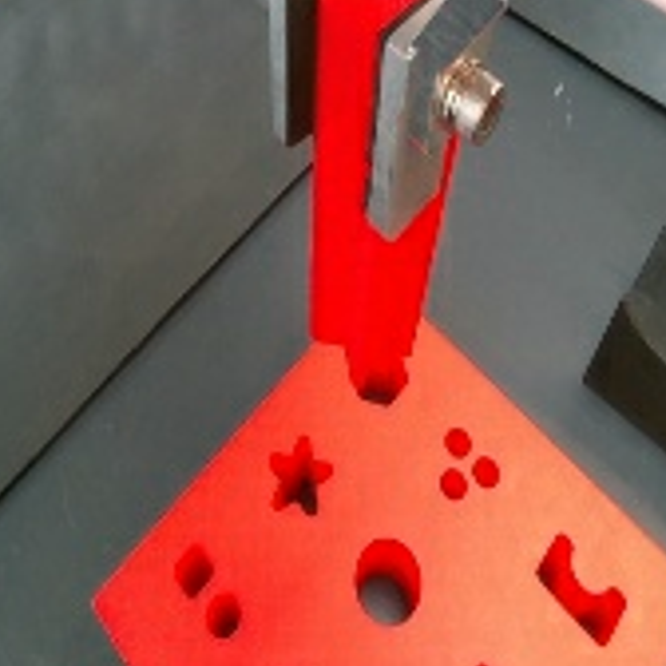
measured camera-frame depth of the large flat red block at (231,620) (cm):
35.4
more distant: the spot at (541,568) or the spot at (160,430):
spot at (160,430)
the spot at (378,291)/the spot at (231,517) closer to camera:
spot at (378,291)
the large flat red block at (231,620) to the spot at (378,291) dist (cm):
23.1
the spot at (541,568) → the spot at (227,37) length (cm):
35.9
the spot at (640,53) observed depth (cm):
55.0
